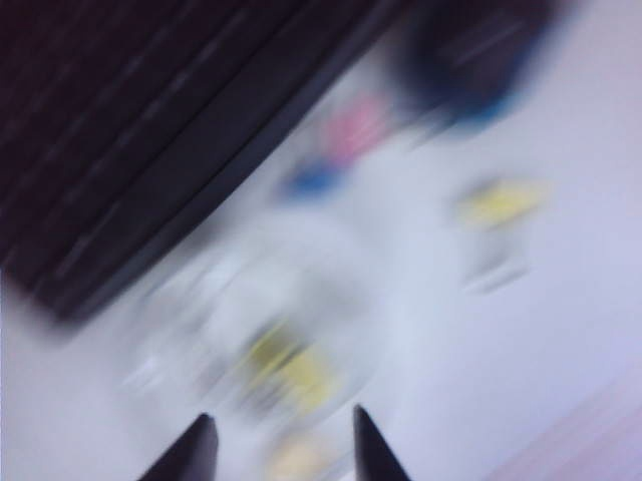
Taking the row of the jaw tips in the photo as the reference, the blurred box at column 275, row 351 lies above it.
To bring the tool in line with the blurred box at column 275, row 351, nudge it left.
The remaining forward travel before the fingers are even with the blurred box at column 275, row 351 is 107 mm.
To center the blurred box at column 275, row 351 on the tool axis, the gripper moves 19 mm to the left and 78 mm down.
